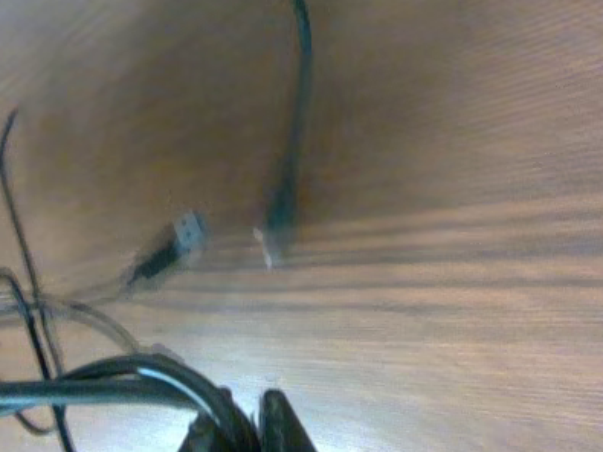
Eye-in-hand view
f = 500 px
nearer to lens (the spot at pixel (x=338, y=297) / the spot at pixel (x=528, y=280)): The spot at pixel (x=528, y=280).
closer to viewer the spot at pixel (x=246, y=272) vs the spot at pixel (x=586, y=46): The spot at pixel (x=586, y=46).
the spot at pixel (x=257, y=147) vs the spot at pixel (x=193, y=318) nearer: The spot at pixel (x=257, y=147).
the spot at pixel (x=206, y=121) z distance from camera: 23.9cm.
